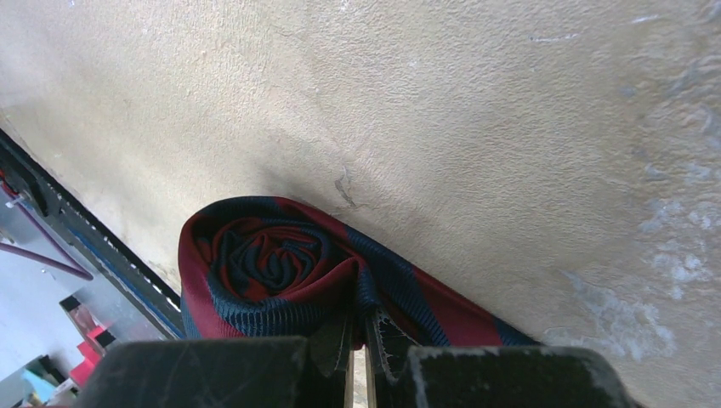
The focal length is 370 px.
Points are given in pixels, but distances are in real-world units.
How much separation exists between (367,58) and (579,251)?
2.89 inches

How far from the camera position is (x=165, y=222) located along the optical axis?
0.825 feet

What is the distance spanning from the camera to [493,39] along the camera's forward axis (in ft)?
0.253

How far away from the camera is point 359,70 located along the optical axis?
10.0 centimetres

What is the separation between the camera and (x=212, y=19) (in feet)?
0.395

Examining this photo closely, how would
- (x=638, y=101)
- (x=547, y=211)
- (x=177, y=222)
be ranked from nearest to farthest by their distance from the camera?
(x=638, y=101)
(x=547, y=211)
(x=177, y=222)

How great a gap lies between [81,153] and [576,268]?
0.327 metres

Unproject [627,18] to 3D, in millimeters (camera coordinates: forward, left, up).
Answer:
(64, -45, 33)

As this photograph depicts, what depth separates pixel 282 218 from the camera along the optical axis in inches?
5.45

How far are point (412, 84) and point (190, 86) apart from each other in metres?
0.100

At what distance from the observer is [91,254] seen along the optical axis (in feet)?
1.400

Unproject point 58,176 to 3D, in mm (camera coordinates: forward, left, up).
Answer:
(354, 300, 32)

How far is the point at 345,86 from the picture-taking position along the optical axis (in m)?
0.105

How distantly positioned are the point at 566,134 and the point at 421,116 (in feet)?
0.114

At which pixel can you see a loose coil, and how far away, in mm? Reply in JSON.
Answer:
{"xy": [268, 263], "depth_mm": 123}

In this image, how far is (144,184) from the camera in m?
0.235

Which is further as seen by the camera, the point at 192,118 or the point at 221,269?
the point at 192,118

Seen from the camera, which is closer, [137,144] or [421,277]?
[421,277]
